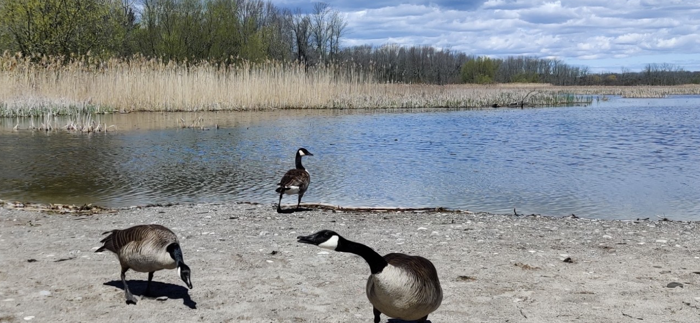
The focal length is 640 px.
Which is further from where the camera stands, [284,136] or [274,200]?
[284,136]

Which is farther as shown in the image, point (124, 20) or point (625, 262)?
point (124, 20)

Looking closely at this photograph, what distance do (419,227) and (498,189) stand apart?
3866 mm

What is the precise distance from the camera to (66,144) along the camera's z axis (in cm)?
1582

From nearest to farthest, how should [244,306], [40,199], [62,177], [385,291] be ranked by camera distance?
[385,291], [244,306], [40,199], [62,177]

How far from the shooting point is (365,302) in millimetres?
4843

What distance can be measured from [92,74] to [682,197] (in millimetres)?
23546

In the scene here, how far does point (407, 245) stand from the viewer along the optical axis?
6418mm

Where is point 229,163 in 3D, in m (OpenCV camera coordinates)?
(-2.48, 0.04, 13.02)

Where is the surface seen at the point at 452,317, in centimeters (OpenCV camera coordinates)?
(69, 106, 449)

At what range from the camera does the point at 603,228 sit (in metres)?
7.50

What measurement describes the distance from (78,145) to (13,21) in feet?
67.9

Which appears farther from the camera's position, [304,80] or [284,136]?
[304,80]

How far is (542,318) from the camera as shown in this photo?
4459mm

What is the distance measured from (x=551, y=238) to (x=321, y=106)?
25.0 metres

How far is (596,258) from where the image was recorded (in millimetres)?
6051

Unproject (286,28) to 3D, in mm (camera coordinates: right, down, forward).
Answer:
(-7473, -15455, 73603)

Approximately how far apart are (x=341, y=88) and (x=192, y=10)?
70.4ft

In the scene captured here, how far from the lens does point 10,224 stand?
7.08 meters

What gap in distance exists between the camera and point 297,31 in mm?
66547

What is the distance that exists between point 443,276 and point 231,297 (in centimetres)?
175

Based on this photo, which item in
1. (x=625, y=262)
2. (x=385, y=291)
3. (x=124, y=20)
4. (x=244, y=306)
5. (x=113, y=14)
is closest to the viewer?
(x=385, y=291)

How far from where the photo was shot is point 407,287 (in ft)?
12.3
